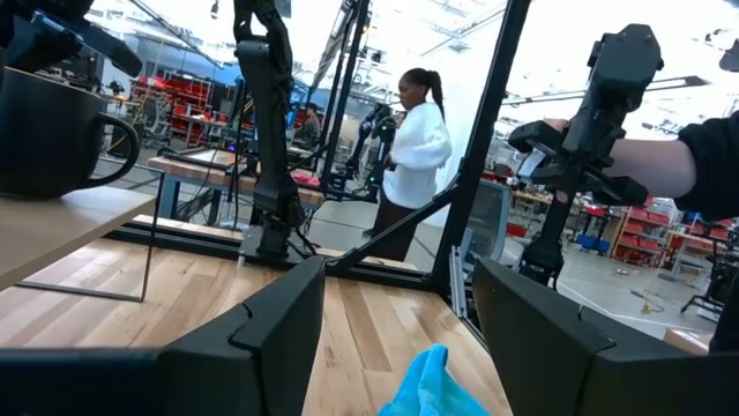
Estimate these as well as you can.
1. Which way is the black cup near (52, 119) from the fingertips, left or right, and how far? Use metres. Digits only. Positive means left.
+0.300
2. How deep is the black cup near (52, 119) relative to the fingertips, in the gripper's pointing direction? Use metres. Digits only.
0.245
